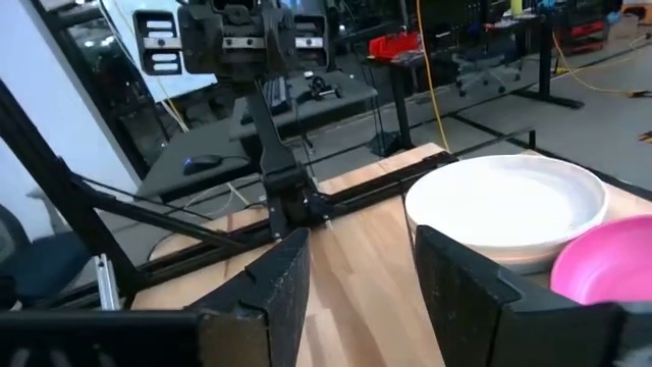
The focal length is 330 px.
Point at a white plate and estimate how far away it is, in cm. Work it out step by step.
Position in the image: (512, 204)
Opposite edges: (436, 169), (581, 233)
Size in pixels = sqrt((581 - 436)^2 + (233 - 169)^2) = 158 px
Real size: about 17.3 cm
Distance from the camera = focal length * real size / size in pixels = 330 * 17.3 / 158 = 36.1 cm
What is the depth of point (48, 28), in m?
2.854
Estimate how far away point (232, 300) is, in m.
0.060
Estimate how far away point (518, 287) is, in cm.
6.5
